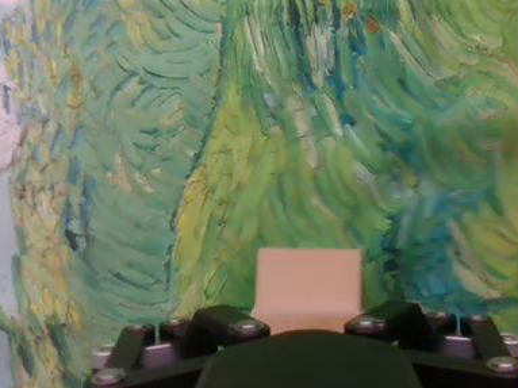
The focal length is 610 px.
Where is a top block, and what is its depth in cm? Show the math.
Pixel: (307, 288)
Edge pixels: (256, 289), (360, 289)
Span in pixels = 360 - 256 = 104 px
Actual span ≈ 5.9 cm
Depth = focal length × actual span / span in pixels = 610 × 5.9 / 104 = 34.6 cm
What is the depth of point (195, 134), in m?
0.420
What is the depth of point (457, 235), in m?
0.420
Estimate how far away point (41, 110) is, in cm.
41.7
